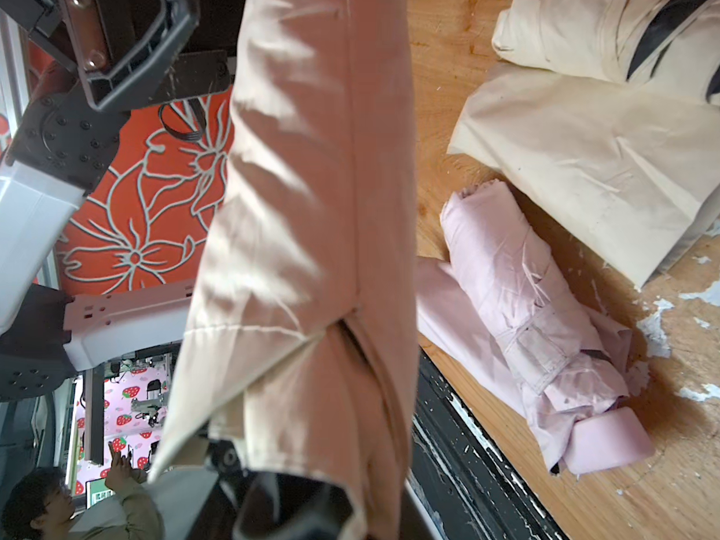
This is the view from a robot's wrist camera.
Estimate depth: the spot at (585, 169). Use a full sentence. Relative to the camera, the spot at (585, 169) sits at a depth of 24.6 cm.
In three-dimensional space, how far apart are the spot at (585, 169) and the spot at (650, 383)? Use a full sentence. The distance of the spot at (585, 169) from the spot at (650, 383) is about 12.1 cm.
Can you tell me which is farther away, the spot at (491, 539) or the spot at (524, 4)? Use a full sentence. In this photo, of the spot at (491, 539) and the spot at (524, 4), the more distant one is the spot at (491, 539).
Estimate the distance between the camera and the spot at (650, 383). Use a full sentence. Seen from the camera, the spot at (650, 383) lies at a depth of 25.3 cm.
